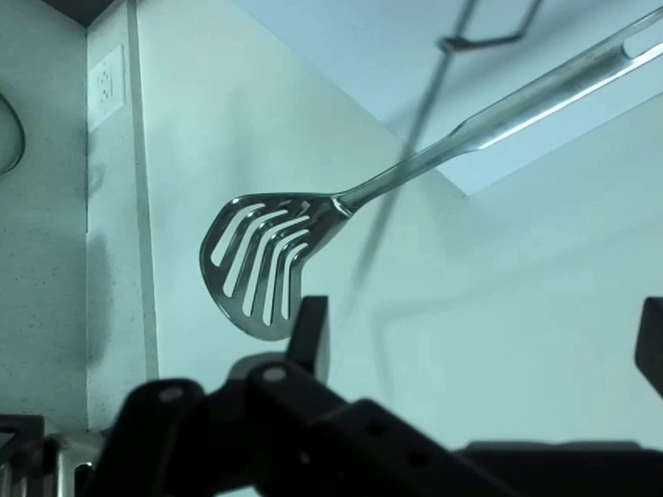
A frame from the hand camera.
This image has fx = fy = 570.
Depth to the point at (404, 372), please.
approximately 465 millimetres
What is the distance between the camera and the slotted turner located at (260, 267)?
approximately 370 millimetres
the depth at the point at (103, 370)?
approximately 690 millimetres
